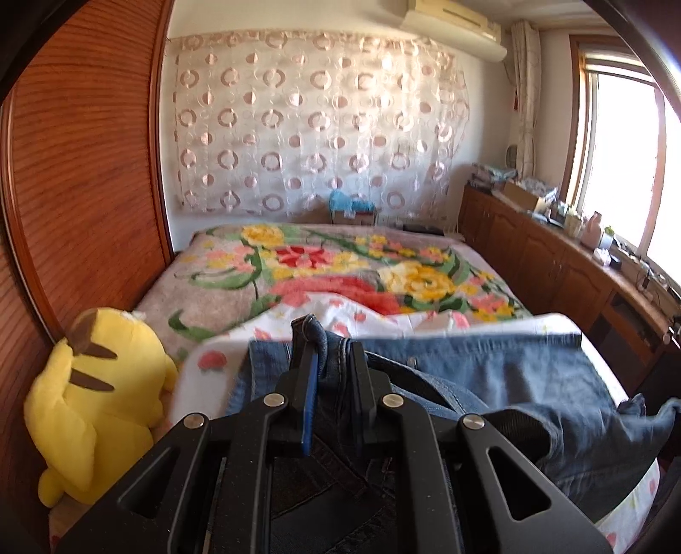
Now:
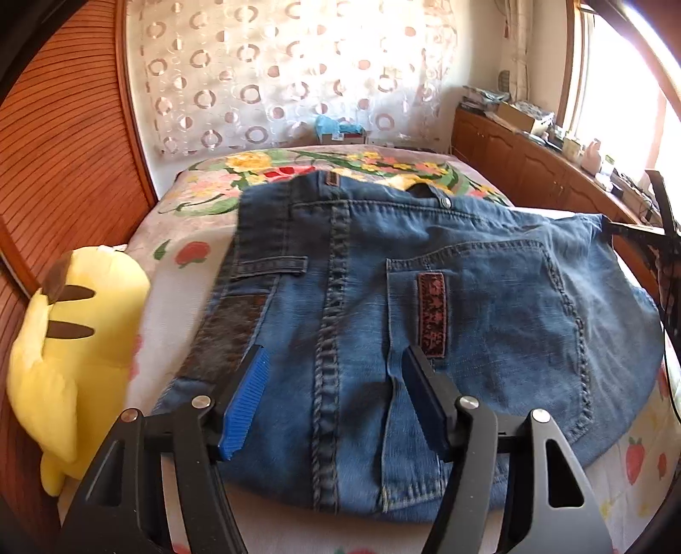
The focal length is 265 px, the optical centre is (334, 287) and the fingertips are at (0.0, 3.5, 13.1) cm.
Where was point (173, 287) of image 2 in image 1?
[196, 387]
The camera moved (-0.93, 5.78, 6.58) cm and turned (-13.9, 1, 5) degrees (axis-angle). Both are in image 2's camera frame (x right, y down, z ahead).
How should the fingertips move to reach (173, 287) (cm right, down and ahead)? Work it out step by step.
In image 1: (196, 387)
Lens distortion: too large to triangulate
Estimated depth: about 18.3 cm
Right of the camera: about -12.9 cm
Down from the camera: about -0.1 cm
Offset = (right, down, depth) - fingertips = (-12.9, -0.1, 18.3) - (0.0, 3.5, 13.1) = (-12.9, -3.6, 5.2) cm
Would the fingertips close on that exact spot? no
